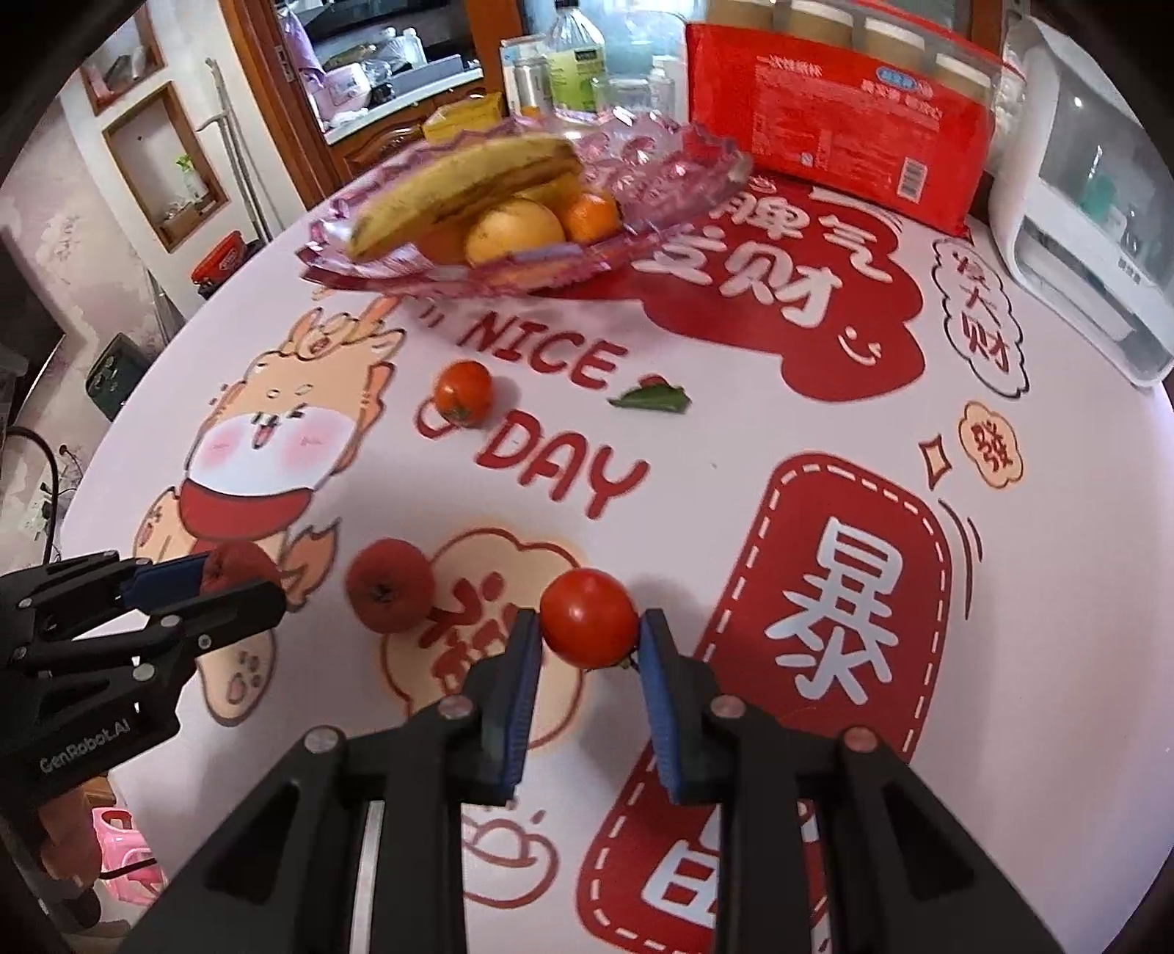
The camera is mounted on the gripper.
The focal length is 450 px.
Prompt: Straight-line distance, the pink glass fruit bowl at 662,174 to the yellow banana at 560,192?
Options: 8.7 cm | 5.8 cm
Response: 8.7 cm

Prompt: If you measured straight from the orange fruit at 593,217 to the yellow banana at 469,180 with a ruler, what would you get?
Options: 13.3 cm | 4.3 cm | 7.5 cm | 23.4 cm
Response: 7.5 cm

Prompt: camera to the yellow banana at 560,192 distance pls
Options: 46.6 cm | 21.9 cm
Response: 21.9 cm

